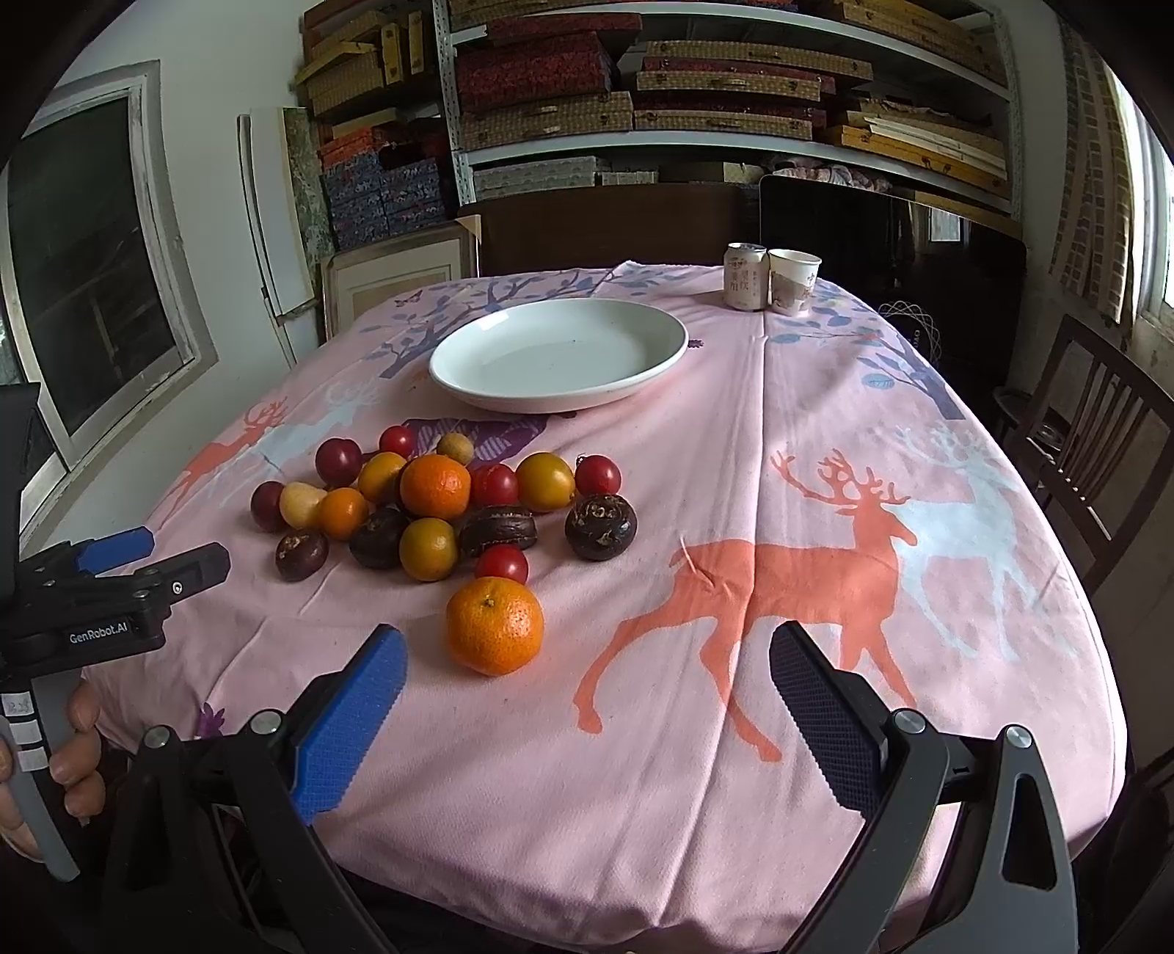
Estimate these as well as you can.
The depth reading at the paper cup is 50 centimeters.
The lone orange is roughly 4 centimeters across.
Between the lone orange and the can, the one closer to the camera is the lone orange.
